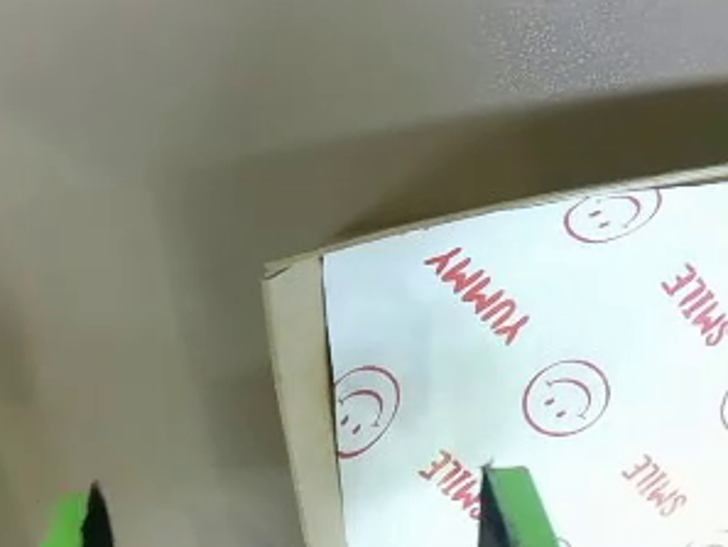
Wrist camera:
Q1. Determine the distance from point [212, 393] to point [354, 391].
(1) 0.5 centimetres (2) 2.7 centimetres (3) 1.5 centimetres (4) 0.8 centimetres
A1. (2)

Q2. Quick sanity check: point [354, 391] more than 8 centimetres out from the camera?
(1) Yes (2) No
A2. (1)

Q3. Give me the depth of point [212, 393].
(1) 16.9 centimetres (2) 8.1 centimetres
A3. (1)

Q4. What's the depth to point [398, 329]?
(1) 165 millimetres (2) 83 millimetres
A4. (1)

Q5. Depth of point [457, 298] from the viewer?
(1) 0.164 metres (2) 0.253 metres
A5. (1)

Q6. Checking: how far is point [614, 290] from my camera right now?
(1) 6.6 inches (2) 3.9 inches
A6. (1)

